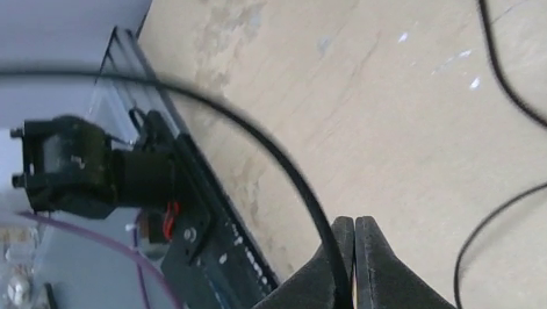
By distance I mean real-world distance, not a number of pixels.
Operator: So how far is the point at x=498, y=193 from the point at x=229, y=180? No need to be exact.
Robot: around 0.29 m
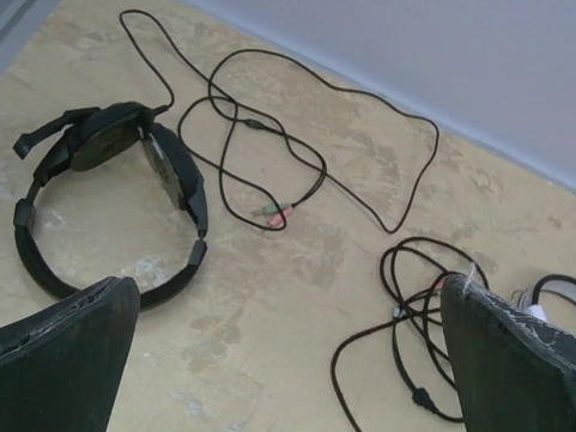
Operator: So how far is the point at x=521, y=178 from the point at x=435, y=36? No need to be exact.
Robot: around 0.25 m
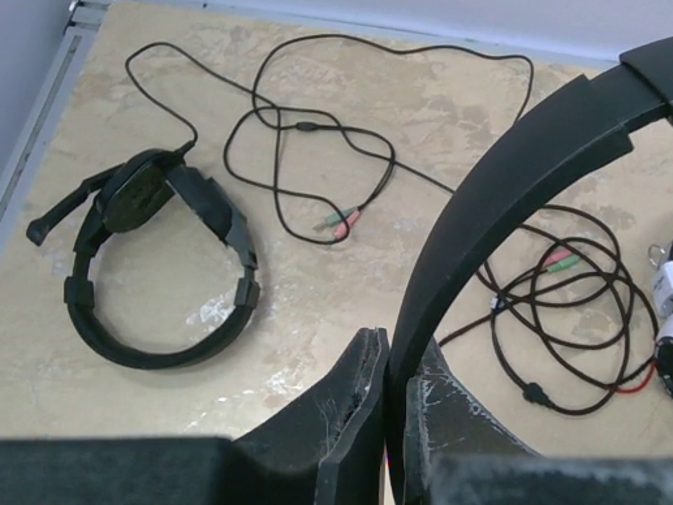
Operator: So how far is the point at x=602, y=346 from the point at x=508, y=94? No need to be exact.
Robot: around 0.29 m
